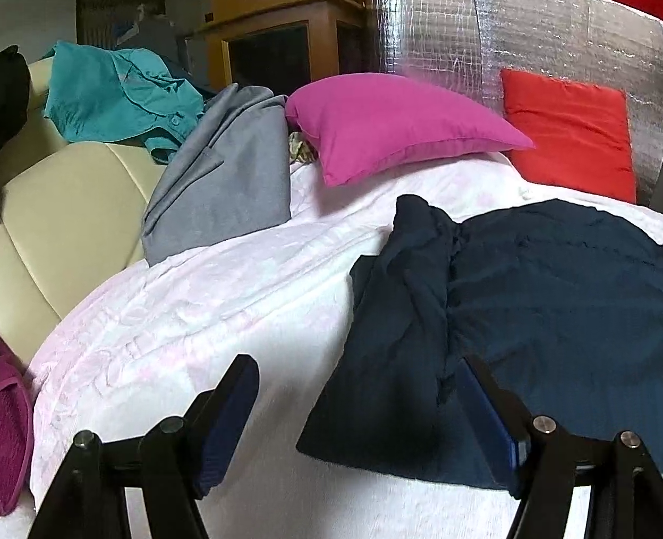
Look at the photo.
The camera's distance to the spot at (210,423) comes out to 2.9 in.
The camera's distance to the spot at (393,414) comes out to 6.7 in.
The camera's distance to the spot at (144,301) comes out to 14.6 in.
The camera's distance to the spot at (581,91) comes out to 22.1 in.
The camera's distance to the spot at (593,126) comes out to 21.5 in.
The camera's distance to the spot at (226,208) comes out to 19.6 in.
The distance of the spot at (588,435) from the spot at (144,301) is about 18.4 in.
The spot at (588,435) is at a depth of 5.2 in.
